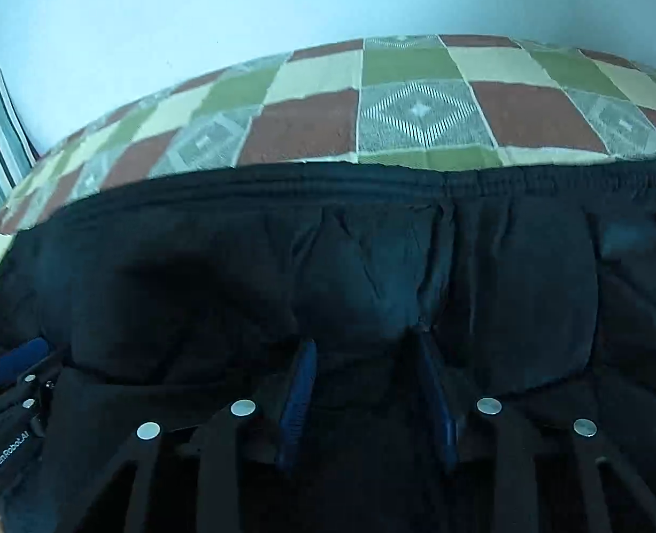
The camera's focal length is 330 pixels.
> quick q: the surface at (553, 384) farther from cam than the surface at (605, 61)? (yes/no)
No.
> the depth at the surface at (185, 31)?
Approx. 15.7 in.
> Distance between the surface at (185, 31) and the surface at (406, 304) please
Approx. 21.9 in.
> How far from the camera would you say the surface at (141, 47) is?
Approx. 16.5 in.
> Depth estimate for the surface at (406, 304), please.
Approx. 4.5 in.
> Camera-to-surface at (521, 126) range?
Approx. 7.8 in.
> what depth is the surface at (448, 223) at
Approx. 4.8 in.
